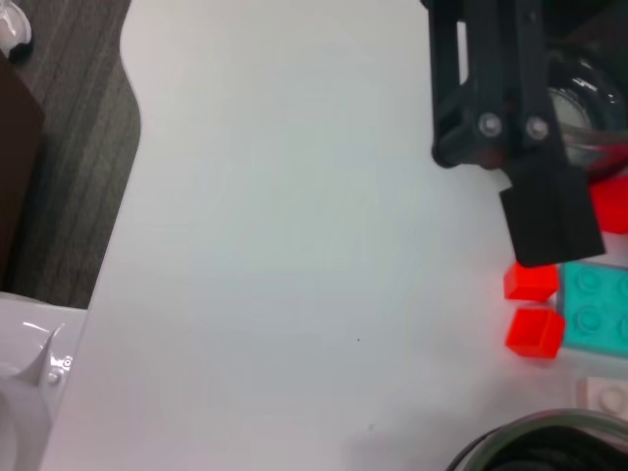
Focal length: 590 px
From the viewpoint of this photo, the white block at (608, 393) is 20.9 cm away.
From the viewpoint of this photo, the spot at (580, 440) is 19.4 cm away.
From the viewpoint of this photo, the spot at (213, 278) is 23.6 cm away.
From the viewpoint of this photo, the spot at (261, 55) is 27.6 cm away.
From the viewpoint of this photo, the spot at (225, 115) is 26.5 cm away.
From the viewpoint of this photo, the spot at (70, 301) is 100.0 cm away.
